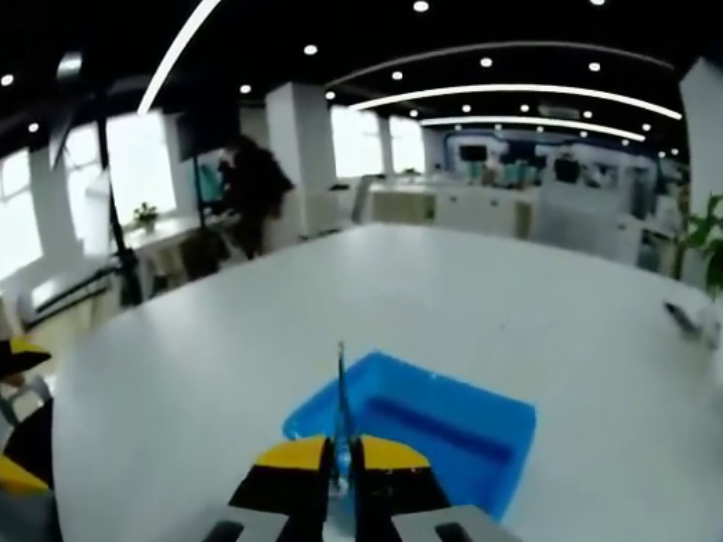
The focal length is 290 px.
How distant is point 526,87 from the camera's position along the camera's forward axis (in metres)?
3.333

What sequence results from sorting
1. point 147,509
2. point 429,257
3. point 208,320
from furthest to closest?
point 429,257
point 208,320
point 147,509

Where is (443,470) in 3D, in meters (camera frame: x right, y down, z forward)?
(0.072, 0.164, 0.197)

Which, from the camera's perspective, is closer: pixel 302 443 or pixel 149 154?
pixel 302 443

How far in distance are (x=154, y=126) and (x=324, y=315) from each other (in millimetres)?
4595

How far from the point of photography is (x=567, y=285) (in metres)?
0.523

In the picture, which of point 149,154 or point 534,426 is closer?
point 534,426

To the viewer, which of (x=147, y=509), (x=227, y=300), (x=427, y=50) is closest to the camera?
(x=147, y=509)

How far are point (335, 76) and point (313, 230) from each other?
255.1cm

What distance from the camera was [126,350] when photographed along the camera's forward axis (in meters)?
0.380

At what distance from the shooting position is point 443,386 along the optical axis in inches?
9.45

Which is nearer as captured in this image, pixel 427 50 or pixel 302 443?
pixel 302 443

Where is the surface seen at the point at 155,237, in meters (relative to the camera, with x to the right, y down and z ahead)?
(-1.610, -0.301, 1.894)

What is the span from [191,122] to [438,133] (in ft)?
16.354

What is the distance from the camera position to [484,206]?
243.9cm

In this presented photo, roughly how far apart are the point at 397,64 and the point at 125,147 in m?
4.132

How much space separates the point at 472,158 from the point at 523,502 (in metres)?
5.526

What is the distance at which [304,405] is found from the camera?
0.214 m

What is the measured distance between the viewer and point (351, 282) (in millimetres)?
603

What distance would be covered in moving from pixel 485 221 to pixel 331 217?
248.1 cm

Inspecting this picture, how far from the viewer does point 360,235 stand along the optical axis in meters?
0.993

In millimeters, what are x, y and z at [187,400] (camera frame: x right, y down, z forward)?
(-209, 154, 283)

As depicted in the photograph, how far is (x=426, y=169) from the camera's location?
5621 millimetres
